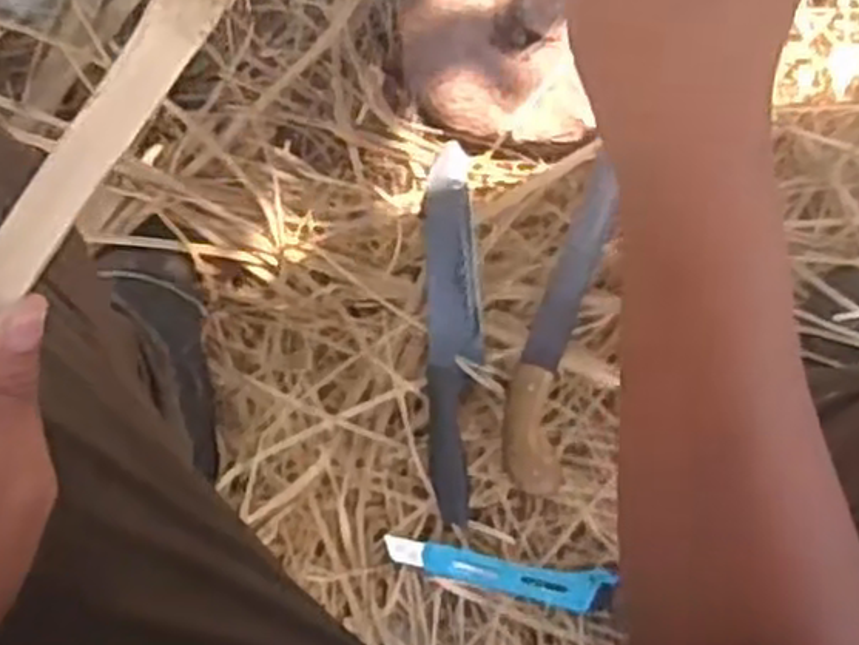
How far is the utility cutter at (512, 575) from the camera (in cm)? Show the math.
Edges: (388, 558), (613, 592)
True span parallel to the image plane ≈ 17.1 cm
Apparent span = √((613 - 388)² + (592 - 558)²) = 228 px
Focal length ≈ 1110 px
Distance from the camera = focal length × true span / apparent span = 1110 × 17.1 / 228 = 83.2 cm
